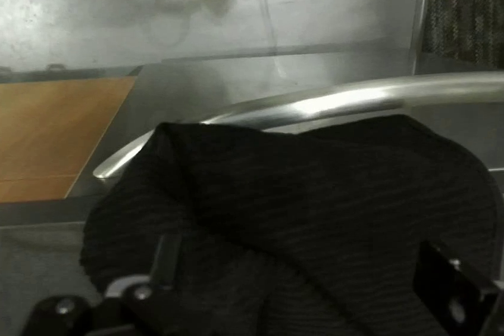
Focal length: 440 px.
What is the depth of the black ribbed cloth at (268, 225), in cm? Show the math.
Actual size: about 26.6 cm
Edges: (90, 214), (502, 241)
Size in pixels = sqrt((502 - 90)^2 + (241 - 214)^2) = 413 px
Depth = focal length * actual size / size in pixels = 440 * 26.6 / 413 = 28.3 cm
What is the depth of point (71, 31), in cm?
100.1
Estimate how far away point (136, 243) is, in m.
0.227
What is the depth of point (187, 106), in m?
0.613
